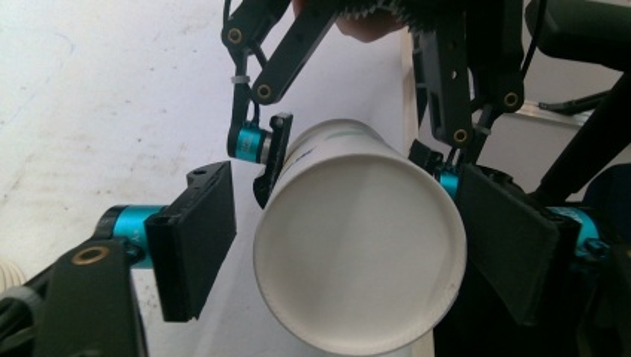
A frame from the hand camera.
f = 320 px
<question>How far are pixel column 103, row 43 and pixel column 110, row 262 from each other?
(1) 32 cm
(2) 18 cm</question>
<answer>(1) 32 cm</answer>
<question>Say how far pixel column 21, row 139 is from pixel column 436, row 36.
(1) 29 cm
(2) 60 cm
(3) 14 cm</question>
<answer>(1) 29 cm</answer>
<question>Give the depth of pixel column 103, row 43 relative to the camera.
(1) 30 cm
(2) 14 cm
(3) 21 cm</question>
<answer>(1) 30 cm</answer>
<question>From the camera, how far is pixel column 436, row 36?
(1) 31 cm
(2) 19 cm
(3) 12 cm
(4) 7 cm</question>
<answer>(3) 12 cm</answer>
